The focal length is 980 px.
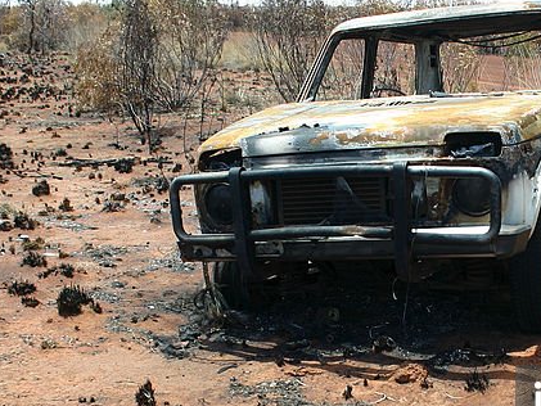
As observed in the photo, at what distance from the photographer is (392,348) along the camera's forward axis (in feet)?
19.1

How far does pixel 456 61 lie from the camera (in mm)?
14932

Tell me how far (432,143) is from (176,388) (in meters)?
1.98

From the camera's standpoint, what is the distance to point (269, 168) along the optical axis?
5.54 meters

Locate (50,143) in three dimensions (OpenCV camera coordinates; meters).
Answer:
(-3.64, -0.98, 17.03)

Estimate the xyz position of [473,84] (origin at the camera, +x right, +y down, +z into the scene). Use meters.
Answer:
(3.17, -1.86, 15.15)

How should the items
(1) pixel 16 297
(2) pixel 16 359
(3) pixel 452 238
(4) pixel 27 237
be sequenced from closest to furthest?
(3) pixel 452 238 → (2) pixel 16 359 → (1) pixel 16 297 → (4) pixel 27 237

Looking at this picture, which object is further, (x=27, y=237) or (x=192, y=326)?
(x=27, y=237)

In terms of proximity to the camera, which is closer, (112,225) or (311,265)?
(311,265)

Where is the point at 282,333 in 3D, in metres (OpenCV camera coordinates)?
(0.08, 0.84, 6.29)

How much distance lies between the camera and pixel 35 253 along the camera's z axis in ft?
30.1

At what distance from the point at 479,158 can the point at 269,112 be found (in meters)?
1.96

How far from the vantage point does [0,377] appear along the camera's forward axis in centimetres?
601

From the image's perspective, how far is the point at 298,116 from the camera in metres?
6.14

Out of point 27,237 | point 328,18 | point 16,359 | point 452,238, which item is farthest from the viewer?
point 328,18

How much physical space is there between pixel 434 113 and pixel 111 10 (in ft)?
119

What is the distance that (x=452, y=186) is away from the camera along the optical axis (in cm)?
522

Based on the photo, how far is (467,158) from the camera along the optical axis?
201 inches

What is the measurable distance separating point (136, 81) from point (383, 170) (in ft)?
45.9

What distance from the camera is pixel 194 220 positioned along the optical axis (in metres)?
9.75

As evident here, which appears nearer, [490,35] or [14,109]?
[490,35]

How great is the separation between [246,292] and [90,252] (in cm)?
308

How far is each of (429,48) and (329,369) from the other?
9.74 ft
